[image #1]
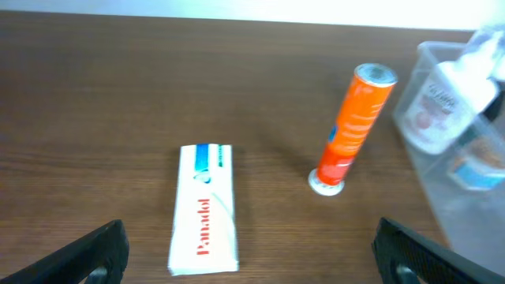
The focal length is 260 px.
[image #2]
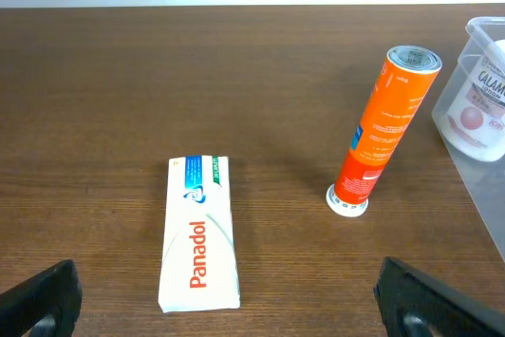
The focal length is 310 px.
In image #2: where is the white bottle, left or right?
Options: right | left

right

